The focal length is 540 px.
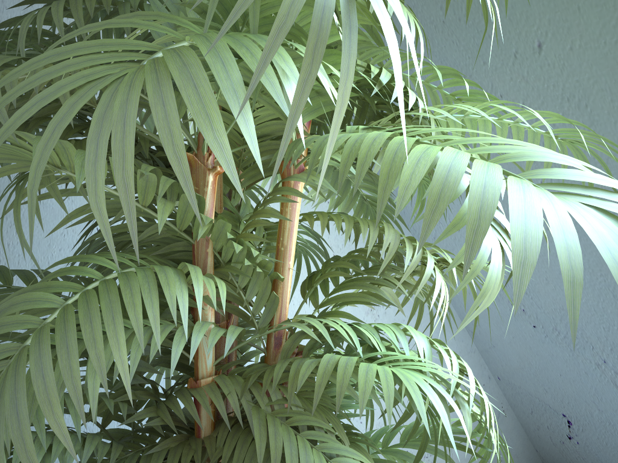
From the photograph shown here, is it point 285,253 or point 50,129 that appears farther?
point 285,253

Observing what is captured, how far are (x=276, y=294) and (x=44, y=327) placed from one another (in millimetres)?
248

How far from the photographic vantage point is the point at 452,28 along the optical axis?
4.31 feet

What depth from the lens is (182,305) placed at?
0.50 metres

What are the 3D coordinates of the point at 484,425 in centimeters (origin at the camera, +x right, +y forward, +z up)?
(21, 63, -23)

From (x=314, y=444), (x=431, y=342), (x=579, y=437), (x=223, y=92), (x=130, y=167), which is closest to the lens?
(x=130, y=167)

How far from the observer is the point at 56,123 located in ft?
0.84

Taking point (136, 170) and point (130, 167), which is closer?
point (130, 167)

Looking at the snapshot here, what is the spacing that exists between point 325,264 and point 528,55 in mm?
767

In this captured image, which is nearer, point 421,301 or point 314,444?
point 314,444

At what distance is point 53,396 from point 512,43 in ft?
3.85

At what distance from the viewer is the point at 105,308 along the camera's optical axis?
45cm

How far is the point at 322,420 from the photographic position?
0.60m

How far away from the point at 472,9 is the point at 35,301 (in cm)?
115

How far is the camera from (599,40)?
1.05 meters

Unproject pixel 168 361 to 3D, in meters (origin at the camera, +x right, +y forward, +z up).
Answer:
(-0.20, 0.78, -0.19)

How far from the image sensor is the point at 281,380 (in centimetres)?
63

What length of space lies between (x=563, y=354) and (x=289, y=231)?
1.50 metres

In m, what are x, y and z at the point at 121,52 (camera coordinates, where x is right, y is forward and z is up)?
(-0.10, 0.29, 0.10)

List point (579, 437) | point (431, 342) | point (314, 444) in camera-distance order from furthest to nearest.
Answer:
1. point (579, 437)
2. point (431, 342)
3. point (314, 444)

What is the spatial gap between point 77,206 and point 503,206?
1.25 metres

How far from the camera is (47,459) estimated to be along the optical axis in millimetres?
518

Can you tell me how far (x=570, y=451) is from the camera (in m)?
2.17
